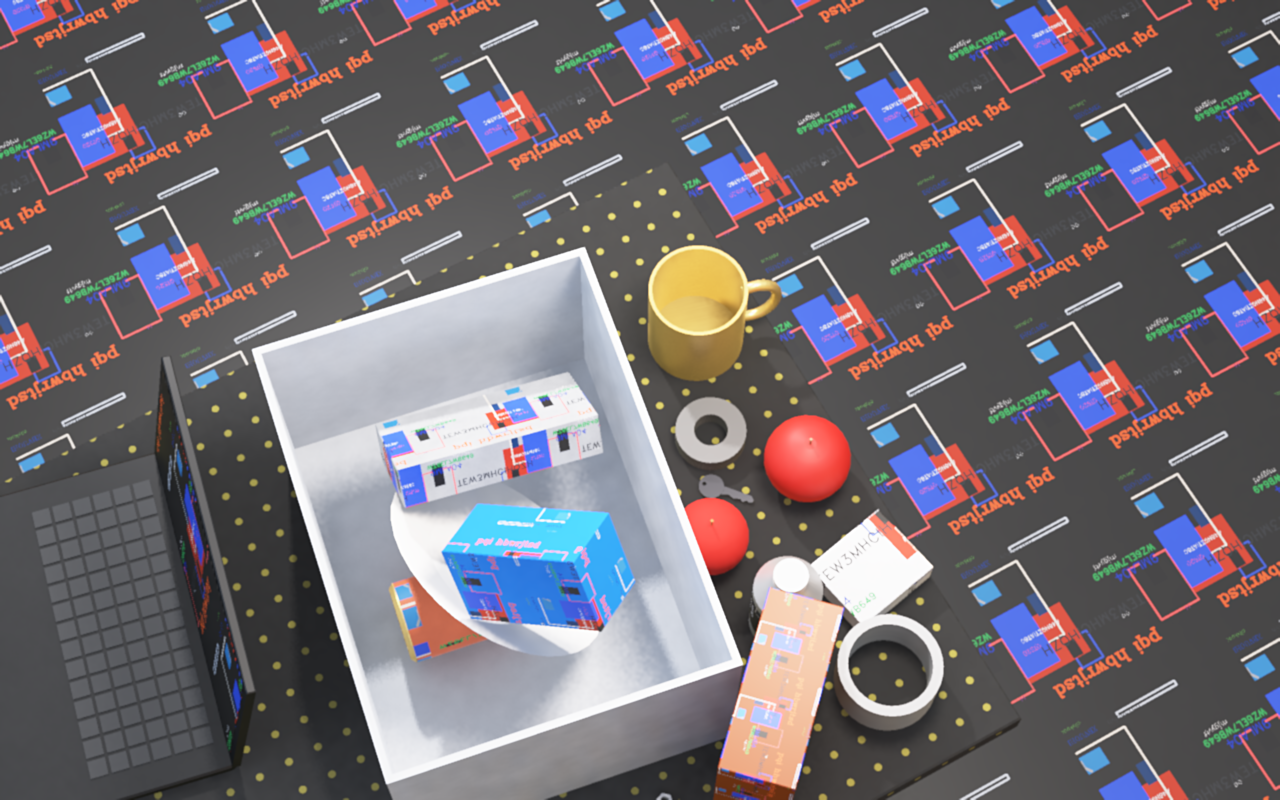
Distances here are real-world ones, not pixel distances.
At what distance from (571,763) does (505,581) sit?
0.608 feet

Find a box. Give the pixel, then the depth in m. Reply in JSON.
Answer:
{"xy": [871, 570], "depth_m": 2.092}

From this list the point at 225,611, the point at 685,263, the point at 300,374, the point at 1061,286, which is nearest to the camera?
the point at 225,611

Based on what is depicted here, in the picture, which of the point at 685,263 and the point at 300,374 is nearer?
the point at 300,374

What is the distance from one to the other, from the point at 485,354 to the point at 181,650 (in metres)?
0.38

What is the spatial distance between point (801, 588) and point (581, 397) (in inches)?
10.03

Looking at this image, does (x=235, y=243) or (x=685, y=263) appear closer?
(x=685, y=263)

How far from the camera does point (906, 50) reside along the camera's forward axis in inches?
134.14

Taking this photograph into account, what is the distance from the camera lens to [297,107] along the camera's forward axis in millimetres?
3364

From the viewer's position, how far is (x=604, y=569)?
1.86 meters

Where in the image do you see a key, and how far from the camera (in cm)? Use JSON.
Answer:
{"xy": [719, 489], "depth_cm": 215.0}

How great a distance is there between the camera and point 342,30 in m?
3.42

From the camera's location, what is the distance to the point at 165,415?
2.03 metres

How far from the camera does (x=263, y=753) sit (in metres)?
2.05

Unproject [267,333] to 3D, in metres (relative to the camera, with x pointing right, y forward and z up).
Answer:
(-0.522, 3.218, 0.093)

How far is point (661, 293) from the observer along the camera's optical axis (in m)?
2.19

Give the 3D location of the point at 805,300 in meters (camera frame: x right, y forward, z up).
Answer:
(0.234, 3.243, 0.140)

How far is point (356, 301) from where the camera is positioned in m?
3.24

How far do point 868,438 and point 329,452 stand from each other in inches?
45.91
